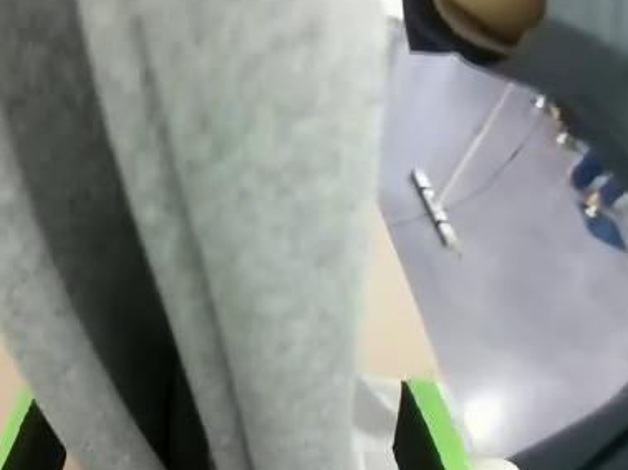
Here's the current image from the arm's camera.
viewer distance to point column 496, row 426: 187cm.
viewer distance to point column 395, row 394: 61cm.
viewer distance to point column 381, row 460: 54cm.
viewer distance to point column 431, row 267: 234cm.
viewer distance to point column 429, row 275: 230cm.
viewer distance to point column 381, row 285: 73cm.
